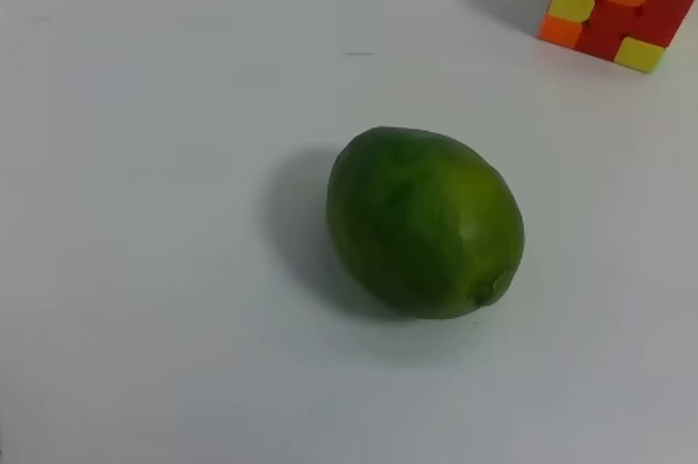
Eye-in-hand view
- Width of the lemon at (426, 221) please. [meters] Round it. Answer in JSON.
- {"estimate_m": 0.05}
